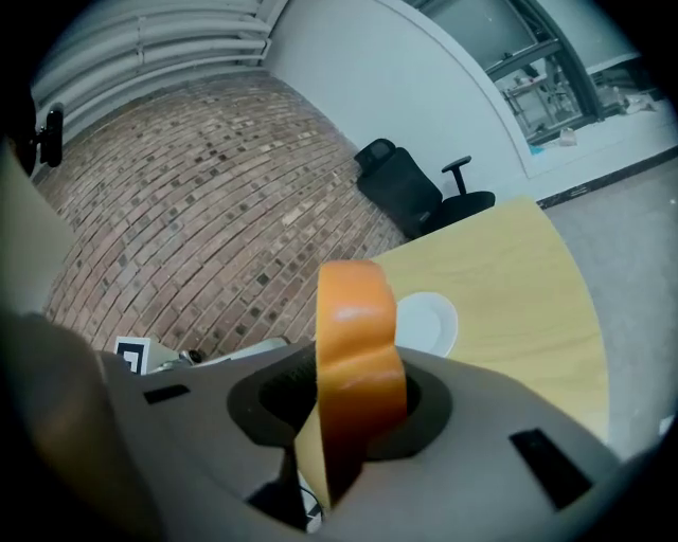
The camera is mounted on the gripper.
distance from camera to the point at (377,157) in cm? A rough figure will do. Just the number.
103
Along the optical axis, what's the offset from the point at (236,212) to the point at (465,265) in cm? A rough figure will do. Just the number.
-35
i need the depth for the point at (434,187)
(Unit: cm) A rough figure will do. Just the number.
109
